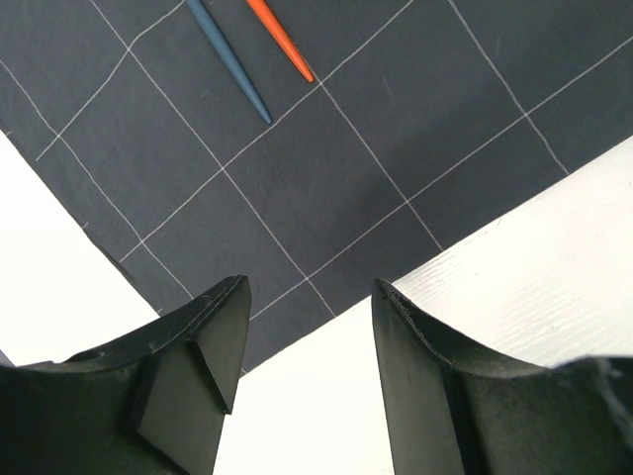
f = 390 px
Operator: Please verify whether the lens is less than 200 mm from point 399,89. (yes/no)
Robot: no
Operator: Say whether point 322,237 is located less than 510 mm from the camera that shot this. (yes/no)
Robot: yes
Operator: Tell me the distance from the camera to point 613,345.
Robot: 254 mm
Operator: Measure how far point 416,171 and point 559,348 are from each other.
Robot: 155 mm
Operator: Camera-to-point 420,213 range?
Robot: 254 mm
Operator: Find the distance between point 416,171 and the camera.
Robot: 249 mm
Operator: Determine whether point 309,274 is positioned at a distance of less than 100 mm from the camera. (yes/no)
Robot: no
Operator: What's the length of the vector from point 399,89 to point 309,274?
Robot: 136 mm
